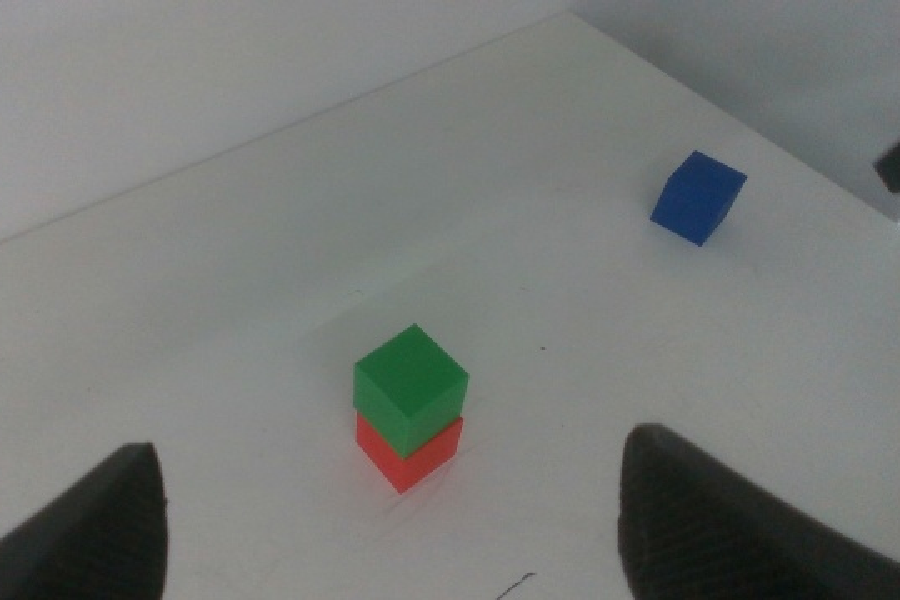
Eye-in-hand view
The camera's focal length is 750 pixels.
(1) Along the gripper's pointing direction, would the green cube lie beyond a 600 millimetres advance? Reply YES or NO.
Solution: NO.
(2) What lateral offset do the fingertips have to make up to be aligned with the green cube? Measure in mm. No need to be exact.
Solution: Right by 18 millimetres.
